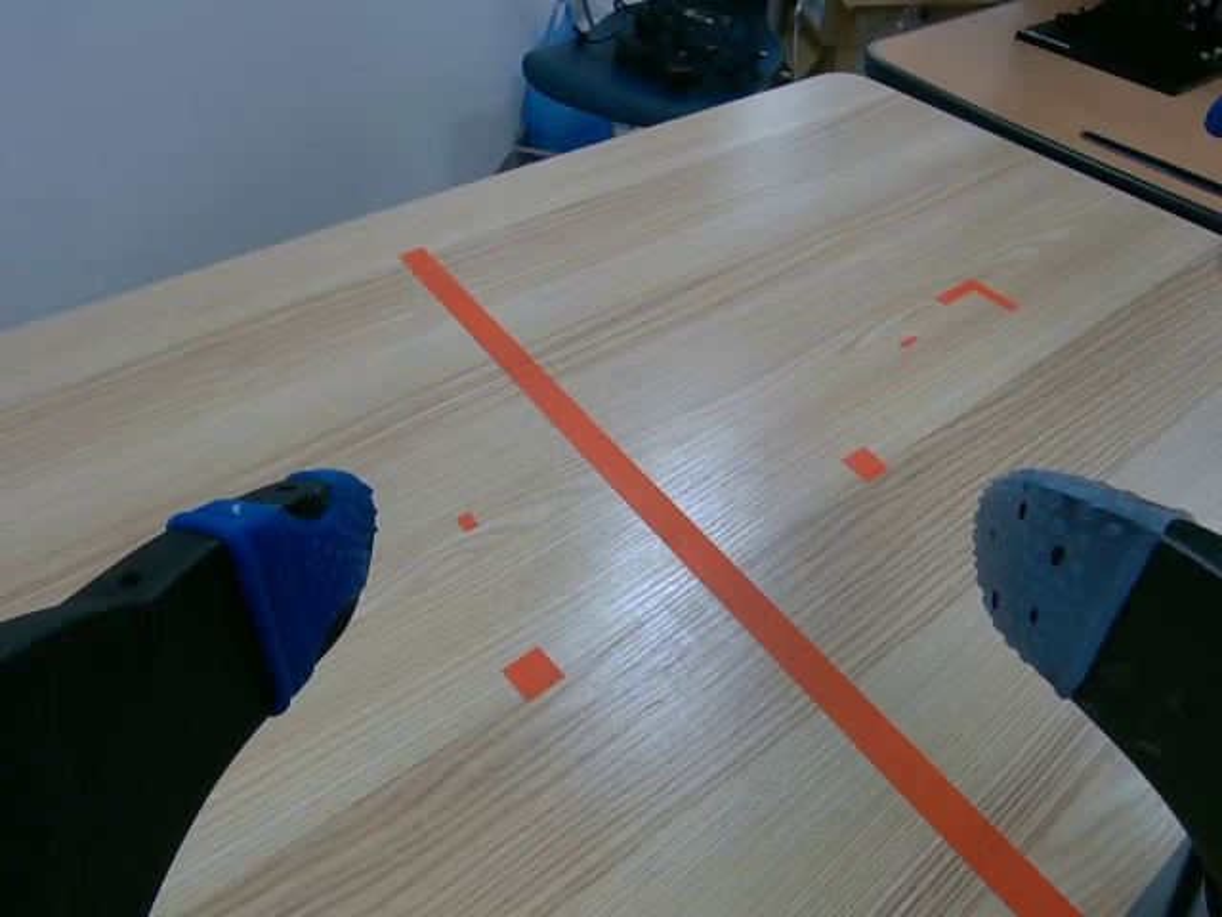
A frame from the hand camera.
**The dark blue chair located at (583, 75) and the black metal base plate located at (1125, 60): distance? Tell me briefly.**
roughly 100.9 centimetres

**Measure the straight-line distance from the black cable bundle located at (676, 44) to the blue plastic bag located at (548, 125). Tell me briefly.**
About 56.2 centimetres apart.

